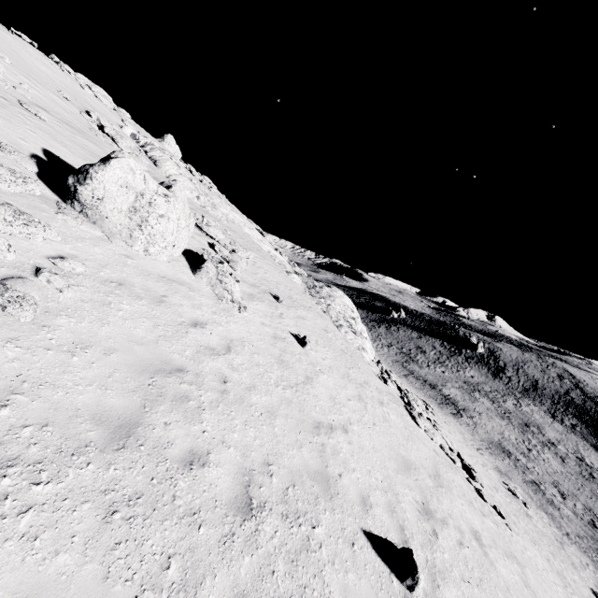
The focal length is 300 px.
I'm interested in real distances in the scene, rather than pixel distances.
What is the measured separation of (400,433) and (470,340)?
253ft

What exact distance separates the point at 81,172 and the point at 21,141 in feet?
11.5

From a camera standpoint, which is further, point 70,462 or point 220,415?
point 220,415

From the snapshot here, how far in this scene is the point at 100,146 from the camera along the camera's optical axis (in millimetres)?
15148

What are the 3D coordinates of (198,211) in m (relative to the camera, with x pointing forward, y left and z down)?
(19.36, 6.50, -5.66)

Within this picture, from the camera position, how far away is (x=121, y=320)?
652 cm

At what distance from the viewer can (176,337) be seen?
288 inches

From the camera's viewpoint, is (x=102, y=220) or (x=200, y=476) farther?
(x=102, y=220)

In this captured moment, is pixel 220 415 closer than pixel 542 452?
Yes

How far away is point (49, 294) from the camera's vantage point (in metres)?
5.69

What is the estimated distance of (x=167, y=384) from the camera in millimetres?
5883

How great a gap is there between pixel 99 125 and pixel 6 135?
33.1 feet

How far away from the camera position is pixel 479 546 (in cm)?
889

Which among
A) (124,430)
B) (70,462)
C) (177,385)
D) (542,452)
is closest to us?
(70,462)

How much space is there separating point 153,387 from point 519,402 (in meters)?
74.4

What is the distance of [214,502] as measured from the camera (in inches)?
179

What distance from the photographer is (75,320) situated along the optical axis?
5641 millimetres

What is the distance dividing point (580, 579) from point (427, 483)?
52.2 feet

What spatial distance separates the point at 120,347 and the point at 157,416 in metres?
1.69

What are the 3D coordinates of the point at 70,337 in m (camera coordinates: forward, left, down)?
(5.27, 4.03, 0.68)

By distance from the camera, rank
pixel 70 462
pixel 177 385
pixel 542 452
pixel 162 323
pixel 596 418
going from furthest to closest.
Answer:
pixel 596 418 > pixel 542 452 > pixel 162 323 > pixel 177 385 > pixel 70 462

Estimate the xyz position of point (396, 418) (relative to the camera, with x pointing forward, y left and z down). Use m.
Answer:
(13.76, -4.49, 5.48)

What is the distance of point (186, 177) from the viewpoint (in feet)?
71.6
